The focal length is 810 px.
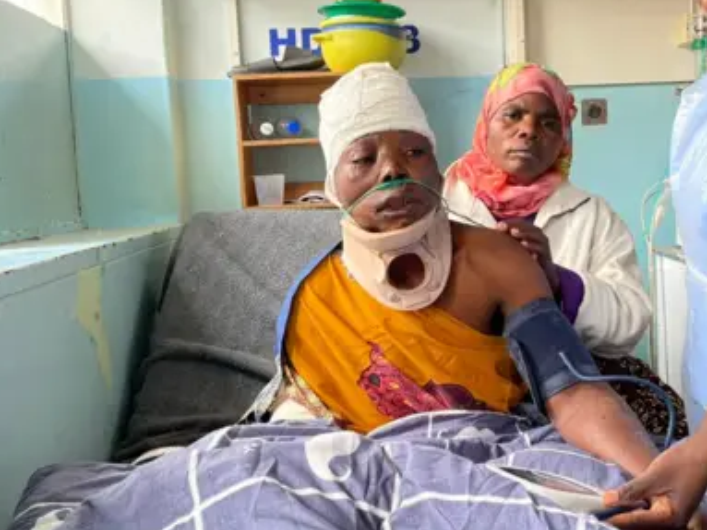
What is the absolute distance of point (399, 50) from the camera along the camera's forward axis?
2.61 m

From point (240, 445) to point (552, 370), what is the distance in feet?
1.59

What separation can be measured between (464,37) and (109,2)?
3.96 feet

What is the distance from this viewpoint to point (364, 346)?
50.8 inches

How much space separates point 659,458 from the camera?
2.62 ft

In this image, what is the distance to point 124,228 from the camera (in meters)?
2.76

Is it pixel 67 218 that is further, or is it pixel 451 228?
pixel 67 218

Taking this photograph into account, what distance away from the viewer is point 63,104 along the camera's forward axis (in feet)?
8.83

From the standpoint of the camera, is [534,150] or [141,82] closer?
[534,150]

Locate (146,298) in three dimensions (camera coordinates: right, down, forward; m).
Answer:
(-0.54, 0.09, 2.22)

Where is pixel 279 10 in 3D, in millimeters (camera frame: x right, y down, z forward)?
(-258, -904, 2897)

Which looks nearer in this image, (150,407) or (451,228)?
(451,228)

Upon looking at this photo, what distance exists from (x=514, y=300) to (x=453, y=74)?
1794mm

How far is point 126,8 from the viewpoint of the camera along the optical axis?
2760 millimetres

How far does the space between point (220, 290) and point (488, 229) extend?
3.18 feet

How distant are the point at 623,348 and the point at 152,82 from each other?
6.40 ft

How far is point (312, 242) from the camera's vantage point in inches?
88.0

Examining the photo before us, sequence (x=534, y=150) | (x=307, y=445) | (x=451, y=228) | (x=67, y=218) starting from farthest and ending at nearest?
(x=67, y=218) > (x=534, y=150) > (x=451, y=228) > (x=307, y=445)

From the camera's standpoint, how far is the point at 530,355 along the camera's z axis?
47.2 inches

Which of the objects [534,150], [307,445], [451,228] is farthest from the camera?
[534,150]

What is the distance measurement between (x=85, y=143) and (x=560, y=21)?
1.70 metres

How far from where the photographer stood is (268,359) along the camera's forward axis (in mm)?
2031

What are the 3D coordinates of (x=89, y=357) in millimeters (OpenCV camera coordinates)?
(-533, 187, 1730)
